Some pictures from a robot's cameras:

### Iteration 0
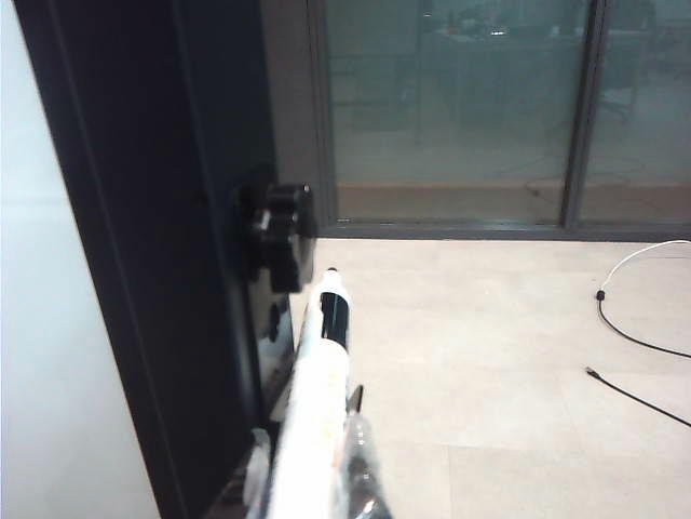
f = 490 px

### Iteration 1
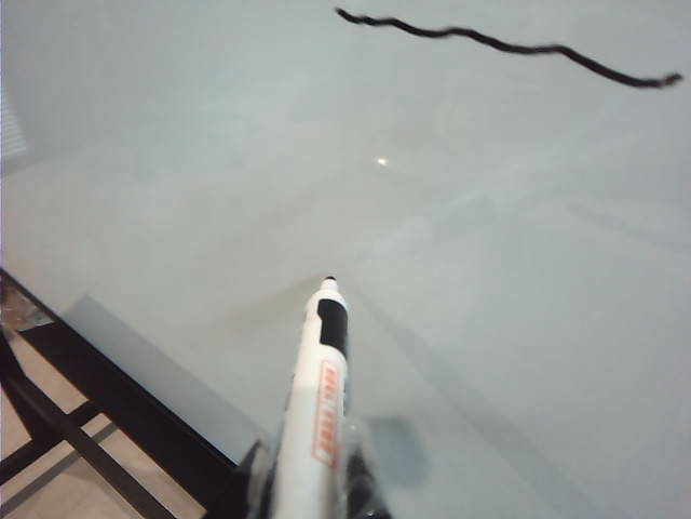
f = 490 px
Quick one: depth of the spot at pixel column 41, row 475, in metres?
1.09
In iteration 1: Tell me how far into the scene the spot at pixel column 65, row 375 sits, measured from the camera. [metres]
0.46
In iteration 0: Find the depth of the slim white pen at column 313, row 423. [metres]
0.11
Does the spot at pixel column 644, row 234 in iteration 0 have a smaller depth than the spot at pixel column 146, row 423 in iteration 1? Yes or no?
no
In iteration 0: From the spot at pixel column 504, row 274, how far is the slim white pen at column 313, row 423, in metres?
1.98
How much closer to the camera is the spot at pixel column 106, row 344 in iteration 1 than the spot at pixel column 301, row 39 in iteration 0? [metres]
1.55
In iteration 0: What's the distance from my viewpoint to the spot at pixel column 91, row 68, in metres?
0.07
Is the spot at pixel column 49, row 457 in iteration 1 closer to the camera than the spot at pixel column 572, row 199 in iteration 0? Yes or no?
yes
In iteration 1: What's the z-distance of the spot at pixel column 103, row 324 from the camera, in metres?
0.45
